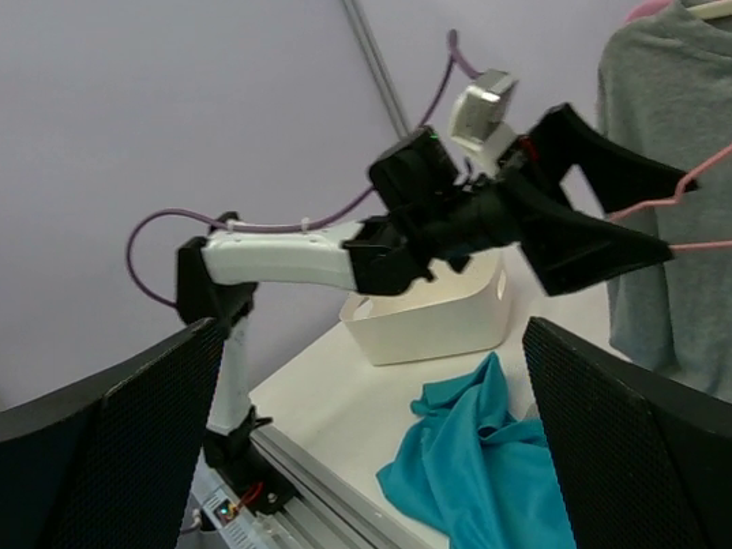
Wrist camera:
Which would the camera see as farther away: pixel (597, 249) or pixel (64, 493)?
=> pixel (597, 249)
Need depth of pixel (470, 192) from the camera. (in inches) No need to be exact.
=> 17
depth of pixel (211, 307)
(in inches) No need to be exact.
=> 24
